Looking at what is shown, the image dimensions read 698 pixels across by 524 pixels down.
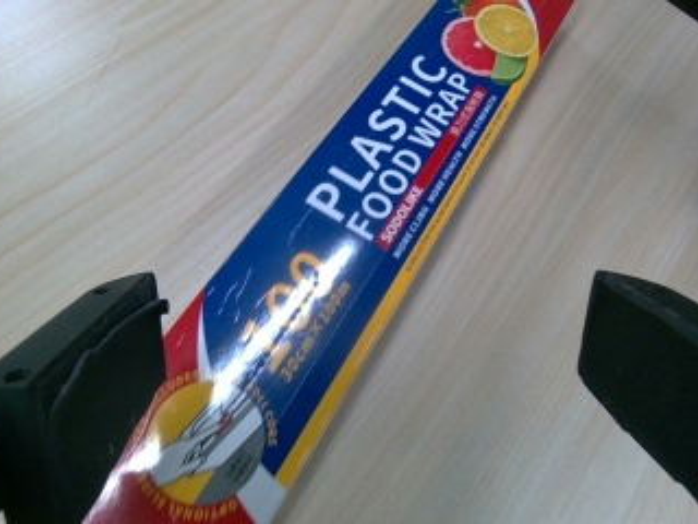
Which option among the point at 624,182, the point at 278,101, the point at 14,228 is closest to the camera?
the point at 14,228

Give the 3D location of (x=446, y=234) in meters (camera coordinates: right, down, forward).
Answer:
(0.045, -0.013, 0.222)

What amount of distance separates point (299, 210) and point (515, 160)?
14.0cm

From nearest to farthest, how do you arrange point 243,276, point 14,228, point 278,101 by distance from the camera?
point 243,276 < point 14,228 < point 278,101

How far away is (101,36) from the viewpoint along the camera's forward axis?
22.3 centimetres

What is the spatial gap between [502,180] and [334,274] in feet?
0.422

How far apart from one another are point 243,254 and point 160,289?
0.058 metres

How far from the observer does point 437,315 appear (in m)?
0.206

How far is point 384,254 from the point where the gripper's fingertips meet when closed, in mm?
44

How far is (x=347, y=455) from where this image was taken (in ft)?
0.584

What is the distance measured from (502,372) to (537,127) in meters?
0.135

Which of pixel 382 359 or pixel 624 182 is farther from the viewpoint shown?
pixel 624 182

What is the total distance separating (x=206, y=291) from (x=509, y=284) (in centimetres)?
13.9

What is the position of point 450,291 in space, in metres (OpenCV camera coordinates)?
(0.045, 0.013, 0.212)

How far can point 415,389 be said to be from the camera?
0.193 m

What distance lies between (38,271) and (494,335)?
189 mm

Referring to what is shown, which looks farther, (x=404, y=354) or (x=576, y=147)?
(x=576, y=147)

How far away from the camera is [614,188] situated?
252 mm

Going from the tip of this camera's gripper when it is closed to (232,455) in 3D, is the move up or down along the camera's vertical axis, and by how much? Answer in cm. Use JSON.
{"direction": "down", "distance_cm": 4.6}

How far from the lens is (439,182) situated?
16.9cm

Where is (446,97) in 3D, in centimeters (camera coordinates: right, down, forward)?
(3.7, -6.3, 18.4)

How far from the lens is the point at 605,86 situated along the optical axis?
0.916ft

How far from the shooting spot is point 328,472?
17.5 centimetres

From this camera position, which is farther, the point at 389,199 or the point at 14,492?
the point at 389,199

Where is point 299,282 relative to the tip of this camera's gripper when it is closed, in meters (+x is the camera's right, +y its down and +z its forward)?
(-0.019, -0.001, 0.034)

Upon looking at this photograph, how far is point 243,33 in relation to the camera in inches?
9.50

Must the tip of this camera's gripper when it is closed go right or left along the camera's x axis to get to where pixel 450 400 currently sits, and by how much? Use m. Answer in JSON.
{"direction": "right", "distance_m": 0.037}
